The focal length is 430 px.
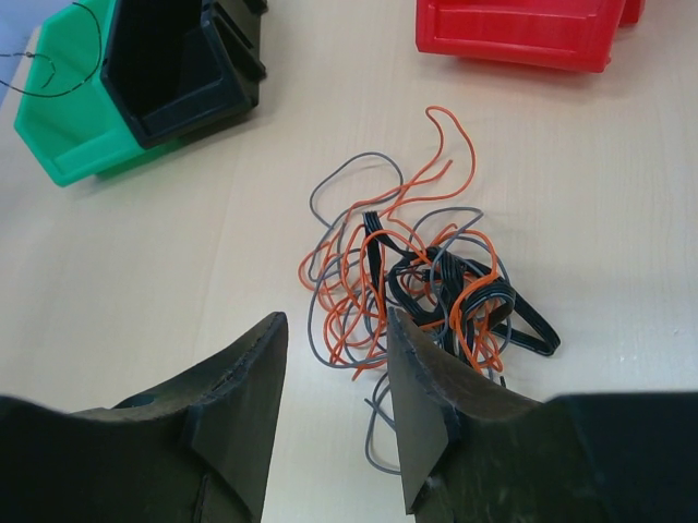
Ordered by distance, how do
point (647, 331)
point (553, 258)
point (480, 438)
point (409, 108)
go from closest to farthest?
1. point (480, 438)
2. point (647, 331)
3. point (553, 258)
4. point (409, 108)

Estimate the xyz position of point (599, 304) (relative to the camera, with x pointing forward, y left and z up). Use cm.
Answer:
(22.0, -12.8, -2.1)

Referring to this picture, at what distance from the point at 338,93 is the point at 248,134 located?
0.295 feet

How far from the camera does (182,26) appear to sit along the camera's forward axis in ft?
1.523

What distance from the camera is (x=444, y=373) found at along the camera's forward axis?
0.090m

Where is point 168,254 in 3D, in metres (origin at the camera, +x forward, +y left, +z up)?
(0.374, 0.159, 0.009)

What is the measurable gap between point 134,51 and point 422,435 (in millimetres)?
453

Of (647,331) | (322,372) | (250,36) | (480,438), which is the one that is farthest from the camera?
(250,36)

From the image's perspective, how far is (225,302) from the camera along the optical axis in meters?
0.328

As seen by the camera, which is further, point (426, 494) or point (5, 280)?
point (5, 280)

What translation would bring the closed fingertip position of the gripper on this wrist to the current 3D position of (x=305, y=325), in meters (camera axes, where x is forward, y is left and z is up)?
(0.142, 0.025, -0.022)

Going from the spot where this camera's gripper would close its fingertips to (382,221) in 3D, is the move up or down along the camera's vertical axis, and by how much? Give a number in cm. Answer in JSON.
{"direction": "up", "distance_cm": 4.8}

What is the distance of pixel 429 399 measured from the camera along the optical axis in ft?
0.242

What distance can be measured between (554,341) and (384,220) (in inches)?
5.14

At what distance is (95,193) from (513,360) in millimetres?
442

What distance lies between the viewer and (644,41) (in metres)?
0.255

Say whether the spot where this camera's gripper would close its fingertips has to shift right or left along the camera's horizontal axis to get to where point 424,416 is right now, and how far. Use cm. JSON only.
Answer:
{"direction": "right", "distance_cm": 1.7}

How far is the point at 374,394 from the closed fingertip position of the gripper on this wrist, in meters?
0.112

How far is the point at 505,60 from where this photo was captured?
0.266 m

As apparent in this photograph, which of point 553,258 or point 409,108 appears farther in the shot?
point 409,108

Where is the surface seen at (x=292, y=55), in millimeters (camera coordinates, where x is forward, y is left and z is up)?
(391, 53, 191)

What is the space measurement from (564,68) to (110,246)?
40.3 centimetres

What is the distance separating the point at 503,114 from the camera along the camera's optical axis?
0.917ft

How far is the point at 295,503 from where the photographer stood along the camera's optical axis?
253 mm

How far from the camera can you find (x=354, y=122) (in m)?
0.332

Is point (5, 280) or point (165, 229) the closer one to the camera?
point (165, 229)
